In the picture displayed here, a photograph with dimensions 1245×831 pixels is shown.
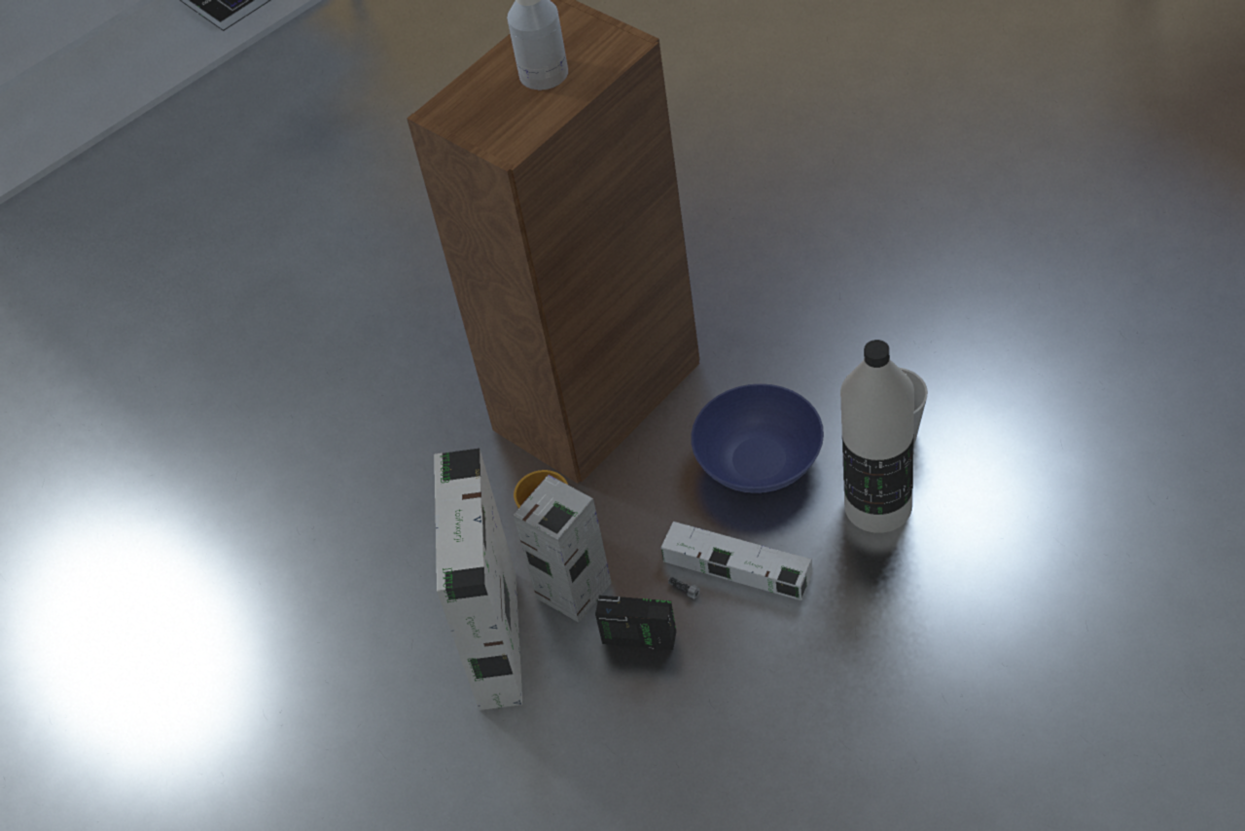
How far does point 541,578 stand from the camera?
2.289 metres

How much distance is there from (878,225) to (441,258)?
25.74 inches

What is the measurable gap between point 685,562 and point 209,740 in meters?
0.635

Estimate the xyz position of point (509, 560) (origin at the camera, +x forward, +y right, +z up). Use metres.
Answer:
(2.317, -0.144, -0.184)

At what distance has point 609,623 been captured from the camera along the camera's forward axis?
2249 millimetres

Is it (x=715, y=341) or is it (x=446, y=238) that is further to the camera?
(x=715, y=341)

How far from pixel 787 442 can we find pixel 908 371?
0.620 ft

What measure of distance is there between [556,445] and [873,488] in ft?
1.399

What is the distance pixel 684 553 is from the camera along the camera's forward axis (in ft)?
7.623

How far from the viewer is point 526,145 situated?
2031mm

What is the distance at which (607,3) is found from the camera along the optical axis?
3081mm

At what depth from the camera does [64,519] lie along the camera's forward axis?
2519 mm

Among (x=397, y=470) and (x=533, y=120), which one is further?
(x=397, y=470)

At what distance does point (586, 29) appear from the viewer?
214.4cm

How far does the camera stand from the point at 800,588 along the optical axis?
89.62 inches

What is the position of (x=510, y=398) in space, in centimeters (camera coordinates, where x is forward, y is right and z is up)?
(241.6, -14.8, 2.2)

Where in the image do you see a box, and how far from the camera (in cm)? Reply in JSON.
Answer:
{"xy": [636, 622], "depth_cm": 223.6}

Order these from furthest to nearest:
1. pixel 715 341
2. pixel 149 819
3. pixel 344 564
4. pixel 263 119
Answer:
pixel 263 119, pixel 715 341, pixel 344 564, pixel 149 819
